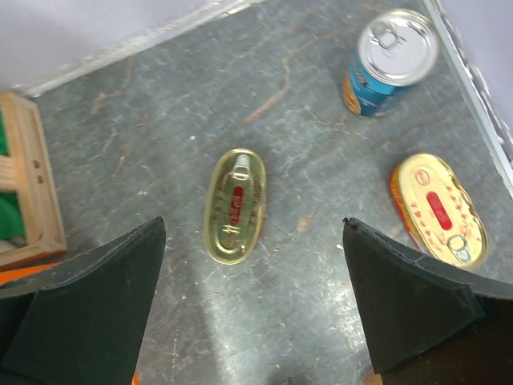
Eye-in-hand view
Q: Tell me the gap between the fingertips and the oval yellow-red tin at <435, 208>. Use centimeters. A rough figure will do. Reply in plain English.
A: About 31 centimeters from the oval yellow-red tin at <435, 208>.
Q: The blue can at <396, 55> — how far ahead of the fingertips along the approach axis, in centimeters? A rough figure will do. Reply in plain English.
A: 24 centimeters ahead.
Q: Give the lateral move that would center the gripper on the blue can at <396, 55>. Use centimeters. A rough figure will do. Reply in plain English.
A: It's 15 centimeters to the right.
